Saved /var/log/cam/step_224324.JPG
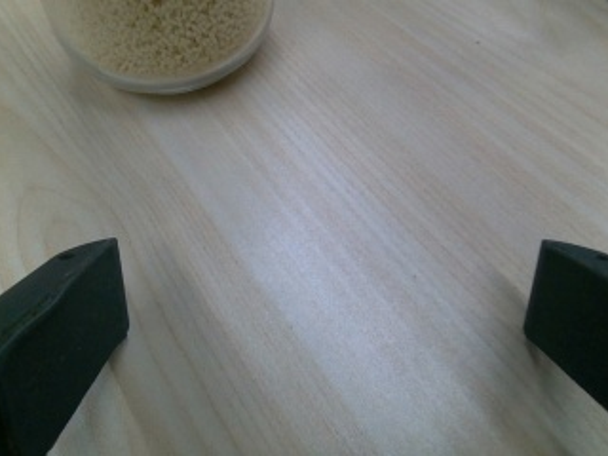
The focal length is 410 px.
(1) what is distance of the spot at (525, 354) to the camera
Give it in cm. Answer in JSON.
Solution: {"estimate_cm": 12.6}
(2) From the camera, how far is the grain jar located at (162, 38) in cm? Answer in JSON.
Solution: {"estimate_cm": 14.8}
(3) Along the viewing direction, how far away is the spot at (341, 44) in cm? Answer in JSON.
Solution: {"estimate_cm": 18.2}
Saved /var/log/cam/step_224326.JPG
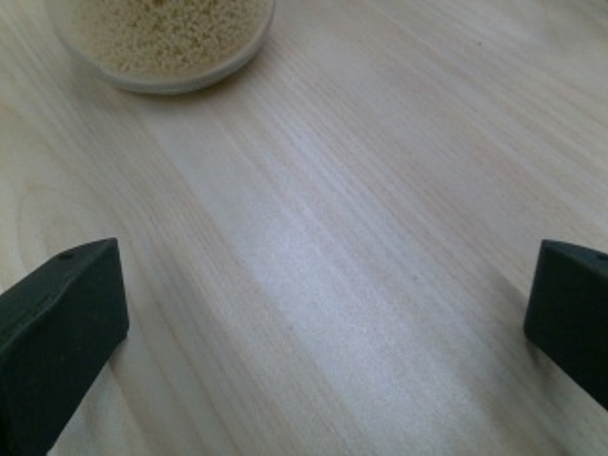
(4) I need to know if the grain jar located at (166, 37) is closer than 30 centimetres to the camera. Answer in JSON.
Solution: {"estimate": true}
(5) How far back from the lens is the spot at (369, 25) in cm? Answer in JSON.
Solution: {"estimate_cm": 18.8}
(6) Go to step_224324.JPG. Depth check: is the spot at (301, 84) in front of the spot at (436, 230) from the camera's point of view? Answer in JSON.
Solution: {"estimate": false}
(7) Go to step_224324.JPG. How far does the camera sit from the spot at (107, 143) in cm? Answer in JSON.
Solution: {"estimate_cm": 15.6}
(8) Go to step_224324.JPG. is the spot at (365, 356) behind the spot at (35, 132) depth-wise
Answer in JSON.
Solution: {"estimate": false}
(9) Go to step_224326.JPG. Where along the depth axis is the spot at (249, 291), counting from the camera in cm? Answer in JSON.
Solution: {"estimate_cm": 13.1}
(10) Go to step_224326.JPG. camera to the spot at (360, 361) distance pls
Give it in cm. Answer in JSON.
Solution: {"estimate_cm": 12.3}
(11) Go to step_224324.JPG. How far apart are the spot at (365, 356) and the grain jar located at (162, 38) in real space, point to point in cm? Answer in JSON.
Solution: {"estimate_cm": 13.0}
